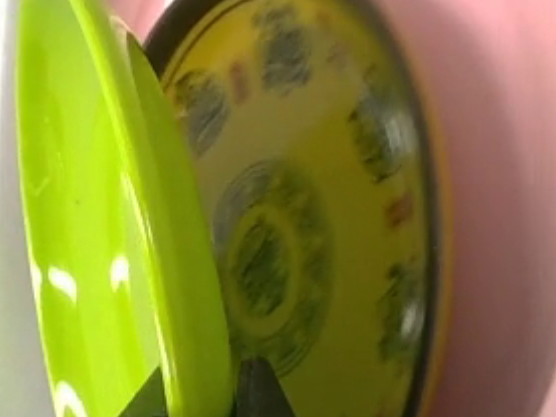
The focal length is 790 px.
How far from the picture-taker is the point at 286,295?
189 millimetres

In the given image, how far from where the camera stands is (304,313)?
0.18 metres

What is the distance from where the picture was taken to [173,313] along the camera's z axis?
10.8 centimetres

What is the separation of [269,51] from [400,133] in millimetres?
54

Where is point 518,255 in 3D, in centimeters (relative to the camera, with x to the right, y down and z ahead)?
(3.9, 0.8, 12.9)

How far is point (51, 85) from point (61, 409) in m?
0.10

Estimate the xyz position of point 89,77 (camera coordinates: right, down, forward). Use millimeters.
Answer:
(-46, -31, 191)

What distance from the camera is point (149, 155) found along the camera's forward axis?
0.12 m

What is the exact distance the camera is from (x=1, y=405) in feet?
0.81

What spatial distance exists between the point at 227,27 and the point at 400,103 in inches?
2.79

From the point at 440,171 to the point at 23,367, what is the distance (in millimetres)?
169

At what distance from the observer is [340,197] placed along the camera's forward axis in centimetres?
17.5

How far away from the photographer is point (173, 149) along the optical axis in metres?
0.12

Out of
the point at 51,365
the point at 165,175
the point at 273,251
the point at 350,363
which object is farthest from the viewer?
the point at 51,365

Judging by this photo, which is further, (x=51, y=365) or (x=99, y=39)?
(x=51, y=365)

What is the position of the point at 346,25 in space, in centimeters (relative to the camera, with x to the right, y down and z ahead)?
(1.4, -3.8, 16.9)

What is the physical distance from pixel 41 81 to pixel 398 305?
0.360ft

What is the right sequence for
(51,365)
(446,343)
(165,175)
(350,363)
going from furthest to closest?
(51,365) → (350,363) → (446,343) → (165,175)

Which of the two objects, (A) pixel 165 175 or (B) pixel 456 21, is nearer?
(A) pixel 165 175

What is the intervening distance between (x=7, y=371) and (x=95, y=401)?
0.04 metres

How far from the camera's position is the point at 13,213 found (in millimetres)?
256

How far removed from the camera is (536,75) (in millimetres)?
129
